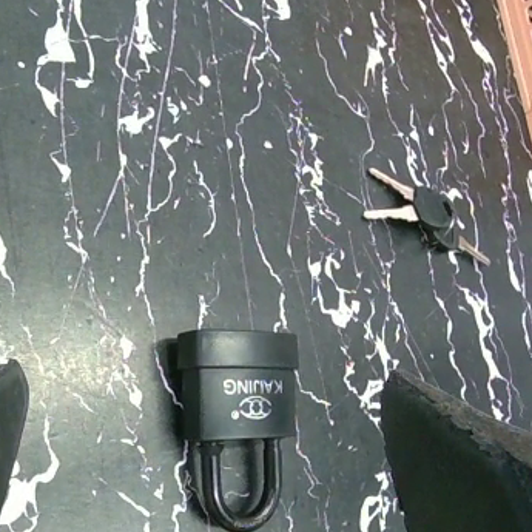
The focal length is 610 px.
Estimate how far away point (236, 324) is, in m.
0.300
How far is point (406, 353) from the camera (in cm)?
36.0
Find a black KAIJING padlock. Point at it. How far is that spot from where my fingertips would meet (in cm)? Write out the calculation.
Where the fingertips would meet: at (198, 383), depth ≈ 14.9 cm
Black KAIJING padlock: at (236, 372), depth ≈ 26.1 cm
Forward = object depth − fingertip depth = 26.1 − 14.9 = 11.2 cm
Right of the fingertips ≈ 1.5 cm
Down from the fingertips ≈ 1.0 cm
Straight-line distance = √(forward² + right² + down²) = √(11.2² + 1.5² + 1.0²) = 11.3 cm
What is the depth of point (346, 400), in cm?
32.7
